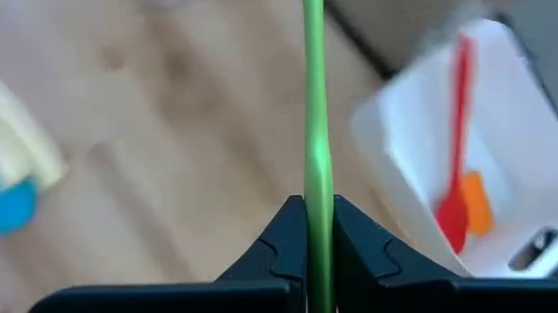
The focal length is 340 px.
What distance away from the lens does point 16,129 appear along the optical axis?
249mm

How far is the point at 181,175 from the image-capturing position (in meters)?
0.281

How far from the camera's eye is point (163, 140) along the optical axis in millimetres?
279

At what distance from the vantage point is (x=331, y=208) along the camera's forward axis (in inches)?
3.61

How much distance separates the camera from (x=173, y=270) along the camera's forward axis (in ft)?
0.904

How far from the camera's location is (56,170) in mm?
248

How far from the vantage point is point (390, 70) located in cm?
31.8

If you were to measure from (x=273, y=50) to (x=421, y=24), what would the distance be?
0.408ft

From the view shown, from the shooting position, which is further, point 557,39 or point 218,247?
point 557,39

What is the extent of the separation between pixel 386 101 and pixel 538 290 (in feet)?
0.716

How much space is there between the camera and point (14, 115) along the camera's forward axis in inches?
9.85

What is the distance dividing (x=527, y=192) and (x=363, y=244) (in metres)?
0.340

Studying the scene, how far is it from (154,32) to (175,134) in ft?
0.280

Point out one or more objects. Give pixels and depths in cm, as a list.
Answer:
- white tub [481,166]: 33.7 cm

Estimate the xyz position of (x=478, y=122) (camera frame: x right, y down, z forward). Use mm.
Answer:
(197, -33, 327)

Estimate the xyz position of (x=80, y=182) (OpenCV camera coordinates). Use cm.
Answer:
(-15.1, 2.0, 26.4)

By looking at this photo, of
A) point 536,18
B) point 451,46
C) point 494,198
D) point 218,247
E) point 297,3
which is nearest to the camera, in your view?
point 451,46

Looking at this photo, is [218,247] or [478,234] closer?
[218,247]
